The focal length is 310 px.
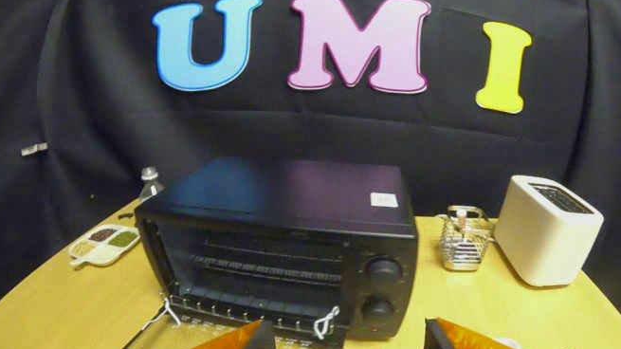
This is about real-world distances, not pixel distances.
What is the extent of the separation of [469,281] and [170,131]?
859 millimetres

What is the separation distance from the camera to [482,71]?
724mm

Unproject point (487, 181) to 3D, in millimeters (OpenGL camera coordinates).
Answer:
(527, -16, -823)

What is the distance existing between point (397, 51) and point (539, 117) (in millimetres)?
494

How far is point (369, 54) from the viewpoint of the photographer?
29.20 inches

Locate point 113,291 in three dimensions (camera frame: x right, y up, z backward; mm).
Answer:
(-358, -221, -430)

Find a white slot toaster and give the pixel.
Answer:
[549, 230]

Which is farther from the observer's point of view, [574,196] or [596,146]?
[596,146]

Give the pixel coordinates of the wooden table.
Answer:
(46,310)

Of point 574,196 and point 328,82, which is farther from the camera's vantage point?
point 328,82

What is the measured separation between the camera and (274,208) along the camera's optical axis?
344 millimetres

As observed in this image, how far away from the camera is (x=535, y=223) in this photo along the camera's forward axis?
422mm

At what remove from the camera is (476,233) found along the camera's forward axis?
48.1 cm

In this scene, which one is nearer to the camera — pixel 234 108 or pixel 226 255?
pixel 226 255

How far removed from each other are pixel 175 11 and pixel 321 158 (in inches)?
26.22

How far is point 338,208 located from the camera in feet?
1.118

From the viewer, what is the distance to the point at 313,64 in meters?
0.762

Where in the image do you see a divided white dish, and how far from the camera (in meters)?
(103,244), 0.556 meters

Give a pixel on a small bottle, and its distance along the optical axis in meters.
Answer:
[150,180], 0.499 meters

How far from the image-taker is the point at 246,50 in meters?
0.756

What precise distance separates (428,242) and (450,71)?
20.57 inches

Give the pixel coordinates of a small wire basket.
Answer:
[465,239]

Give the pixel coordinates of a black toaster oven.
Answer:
[293, 244]
